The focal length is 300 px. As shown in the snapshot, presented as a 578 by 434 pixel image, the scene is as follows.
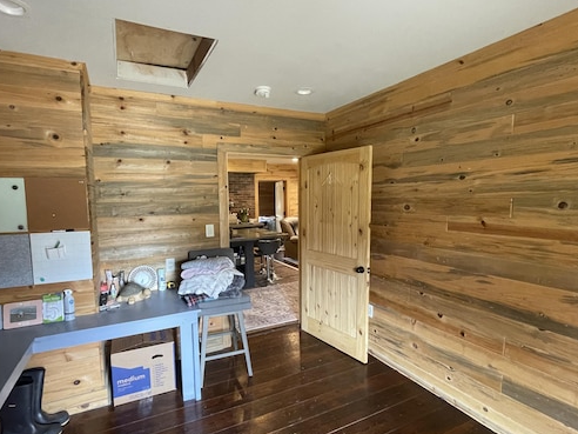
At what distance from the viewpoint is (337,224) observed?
2950 millimetres

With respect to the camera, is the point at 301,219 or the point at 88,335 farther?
the point at 301,219

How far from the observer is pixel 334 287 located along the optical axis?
3.02m

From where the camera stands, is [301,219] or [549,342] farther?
[301,219]

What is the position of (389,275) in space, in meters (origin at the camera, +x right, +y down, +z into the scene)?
(0.88, 0.53, 2.71)

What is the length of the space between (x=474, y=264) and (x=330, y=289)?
4.40 feet

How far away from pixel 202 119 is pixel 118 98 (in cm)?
73

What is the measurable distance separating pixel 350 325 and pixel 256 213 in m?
6.70

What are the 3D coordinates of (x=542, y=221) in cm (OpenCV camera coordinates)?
(140, 3, 178)

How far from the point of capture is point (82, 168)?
1.98m

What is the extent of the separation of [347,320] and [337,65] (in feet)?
7.27

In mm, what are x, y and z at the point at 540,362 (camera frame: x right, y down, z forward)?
(1430, 839, 1799)

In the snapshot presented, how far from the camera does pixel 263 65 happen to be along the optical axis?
215cm

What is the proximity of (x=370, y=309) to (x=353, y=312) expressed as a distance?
196 mm

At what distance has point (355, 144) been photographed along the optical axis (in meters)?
3.10

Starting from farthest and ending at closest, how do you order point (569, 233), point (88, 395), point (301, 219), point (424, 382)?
point (301, 219), point (424, 382), point (88, 395), point (569, 233)

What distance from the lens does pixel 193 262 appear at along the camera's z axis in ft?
8.38

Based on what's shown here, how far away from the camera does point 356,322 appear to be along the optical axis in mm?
2796

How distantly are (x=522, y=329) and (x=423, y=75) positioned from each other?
6.18 feet

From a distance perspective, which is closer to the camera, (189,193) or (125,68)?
(125,68)

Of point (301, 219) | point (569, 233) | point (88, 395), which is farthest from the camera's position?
point (301, 219)

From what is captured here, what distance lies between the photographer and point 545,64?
1783mm

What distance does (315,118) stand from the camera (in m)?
3.46
